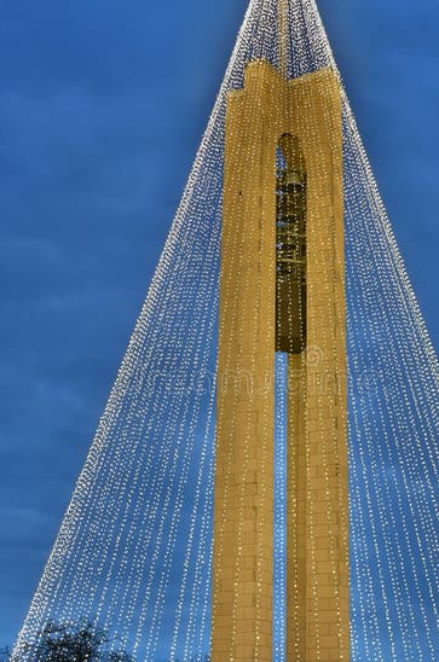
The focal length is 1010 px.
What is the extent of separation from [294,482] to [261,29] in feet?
58.1

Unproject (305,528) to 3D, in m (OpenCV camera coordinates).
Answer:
(3.41, 7.85, 39.69)

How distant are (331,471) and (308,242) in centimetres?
935

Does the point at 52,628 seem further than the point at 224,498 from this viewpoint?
No

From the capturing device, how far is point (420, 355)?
1256 inches

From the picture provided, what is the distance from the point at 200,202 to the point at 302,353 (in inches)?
340

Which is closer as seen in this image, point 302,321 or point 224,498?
point 224,498

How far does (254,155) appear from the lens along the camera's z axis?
40.0 meters

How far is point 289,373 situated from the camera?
4273 cm

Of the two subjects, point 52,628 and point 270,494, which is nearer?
point 52,628

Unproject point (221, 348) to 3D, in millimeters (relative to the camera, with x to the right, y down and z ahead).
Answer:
(98, 666, 38243)

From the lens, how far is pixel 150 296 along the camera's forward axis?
30.7 metres

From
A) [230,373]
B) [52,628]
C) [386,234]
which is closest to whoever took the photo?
[52,628]

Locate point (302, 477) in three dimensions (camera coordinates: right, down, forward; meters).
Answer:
(3.33, 5.86, 39.99)

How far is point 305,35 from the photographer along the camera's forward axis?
3609cm

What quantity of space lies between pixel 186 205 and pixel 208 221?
7673 mm

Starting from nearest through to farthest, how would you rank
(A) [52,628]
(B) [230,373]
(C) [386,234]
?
(A) [52,628]
(C) [386,234]
(B) [230,373]

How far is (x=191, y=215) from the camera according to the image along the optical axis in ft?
113

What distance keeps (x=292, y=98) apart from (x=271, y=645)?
865 inches

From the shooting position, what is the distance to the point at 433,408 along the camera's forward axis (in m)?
32.3

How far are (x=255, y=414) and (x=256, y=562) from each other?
17.3 ft

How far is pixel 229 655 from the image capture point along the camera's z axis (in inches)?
1334

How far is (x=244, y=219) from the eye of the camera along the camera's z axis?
39.0 m
